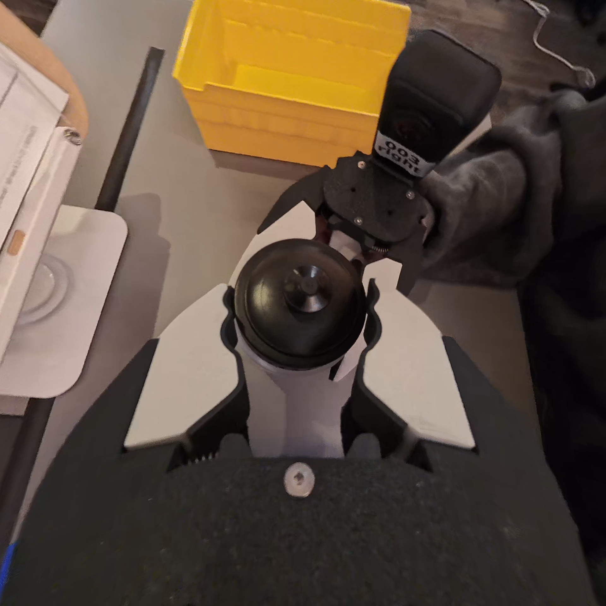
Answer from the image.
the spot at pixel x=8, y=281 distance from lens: 17.0 cm
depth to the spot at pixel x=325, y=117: 30.3 cm
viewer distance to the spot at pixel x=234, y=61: 42.1 cm
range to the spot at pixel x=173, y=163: 36.4 cm
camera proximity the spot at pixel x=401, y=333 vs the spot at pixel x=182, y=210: The spot at pixel x=401, y=333
